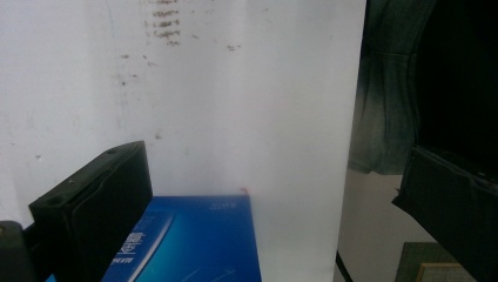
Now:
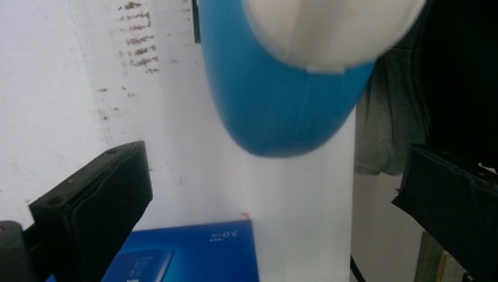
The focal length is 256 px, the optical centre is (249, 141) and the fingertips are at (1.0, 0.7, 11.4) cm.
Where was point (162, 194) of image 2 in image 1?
[168, 163]
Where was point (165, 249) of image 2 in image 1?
[167, 211]
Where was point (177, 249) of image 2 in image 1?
[180, 213]
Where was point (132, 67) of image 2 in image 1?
[155, 38]
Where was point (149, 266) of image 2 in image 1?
[152, 224]
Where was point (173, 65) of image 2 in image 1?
[193, 40]
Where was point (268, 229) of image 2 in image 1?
[264, 207]
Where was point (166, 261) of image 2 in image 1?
[167, 223]
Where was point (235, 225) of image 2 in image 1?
[234, 198]
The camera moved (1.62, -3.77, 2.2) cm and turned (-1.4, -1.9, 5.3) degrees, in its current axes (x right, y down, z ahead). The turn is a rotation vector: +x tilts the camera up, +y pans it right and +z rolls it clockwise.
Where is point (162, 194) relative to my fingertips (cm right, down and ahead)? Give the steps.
Match in image 1: (168, 163)
Lens distortion: small
Without the rotation = (168, 163) rotated by (1.4, 1.9, -5.3) degrees = (179, 163)
Parallax in y = 163 − 194 = -31 px
Pixels from centre = 163 − 141 = 22 px
Depth = (focal length × move down − pixels from centre × move ahead) / parallax = (256 × (-3.77) − 22 × 2.2) / (-31) = (-965.12 − 48.4) / (-31) = -1013.52 / (-31) = 32.7 cm
Right of the camera = (x − centre x) × depth / focal length = (162 − 249) × 32.7 / 256 = -11.1 cm
Down from the camera = (y − centre y) × depth / focal length = (194 − 141) × 32.7 / 256 = 6.8 cm
From the fingertips = (right, down, depth) − fingertips = (-11.1, 6.8, 32.7) − (1.0, 0.7, 11.4) = (-12.1, 6.1, 21.3) cm
Would the fingertips close on that exact spot? no
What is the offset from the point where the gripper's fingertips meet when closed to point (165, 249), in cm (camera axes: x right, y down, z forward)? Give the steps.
Match in image 1: (167, 211)
Lens distortion: small
Without the rotation = (167, 211) rotated by (1.4, 1.9, -5.3) degrees = (183, 210)
Parallax in y = 210 − 249 = -39 px
Pixels from centre = 210 − 141 = 69 px
Depth = (focal length × move down − pixels from centre × move ahead) / parallax = (256 × (-3.77) − 69 × 2.2) / (-39) = (-965.12 − 151.8) / (-39) = -1116.92 / (-39) = 28.6 cm
Right of the camera ≈ -9.5 cm
Down from the camera ≈ 12.3 cm
From the fingertips = (right, down, depth) − fingertips = (-9.5, 12.3, 28.6) − (1.0, 0.7, 11.4) = (-10.5, 11.6, 17.2) cm
Would the fingertips close on that exact spot? no
